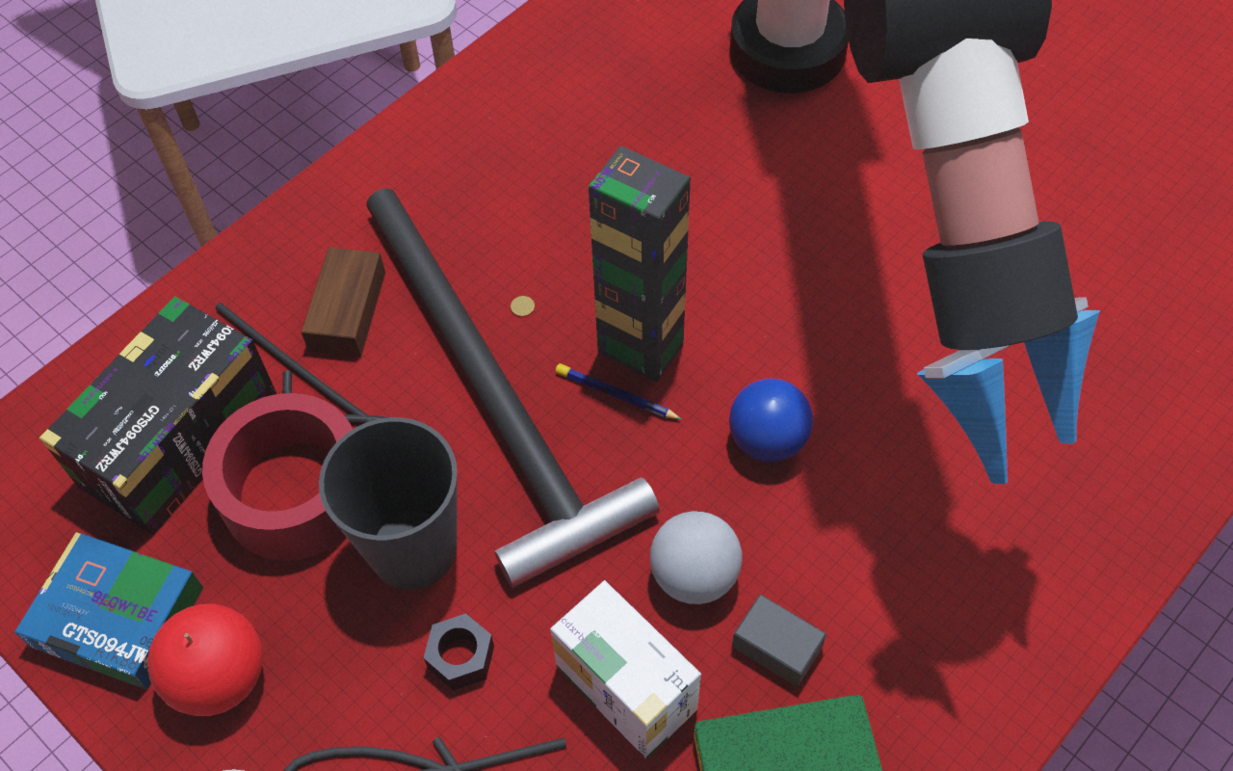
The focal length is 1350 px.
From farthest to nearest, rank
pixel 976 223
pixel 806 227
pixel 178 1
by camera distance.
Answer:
pixel 178 1 > pixel 806 227 > pixel 976 223

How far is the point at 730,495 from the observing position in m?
0.921

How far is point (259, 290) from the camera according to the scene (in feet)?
3.341

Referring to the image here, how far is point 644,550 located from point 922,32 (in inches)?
15.84

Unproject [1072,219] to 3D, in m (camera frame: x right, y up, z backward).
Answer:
(0.352, 0.128, -1.039)

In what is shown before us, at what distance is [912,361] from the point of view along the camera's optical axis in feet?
3.196

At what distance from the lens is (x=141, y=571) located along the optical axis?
869mm

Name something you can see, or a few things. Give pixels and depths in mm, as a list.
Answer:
- cup (395, 497): 898 mm
- block (344, 302): 979 mm

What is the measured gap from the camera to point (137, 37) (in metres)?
1.703

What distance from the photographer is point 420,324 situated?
999 millimetres

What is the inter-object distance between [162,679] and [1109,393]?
66.2 cm

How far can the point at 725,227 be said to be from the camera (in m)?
1.041

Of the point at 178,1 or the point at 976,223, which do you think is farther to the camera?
the point at 178,1

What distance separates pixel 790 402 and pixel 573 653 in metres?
0.226

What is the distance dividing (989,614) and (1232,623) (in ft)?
3.462

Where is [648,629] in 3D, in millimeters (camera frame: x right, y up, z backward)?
(19, -145, -799)

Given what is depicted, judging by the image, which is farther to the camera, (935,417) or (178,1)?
(178,1)

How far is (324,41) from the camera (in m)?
1.692
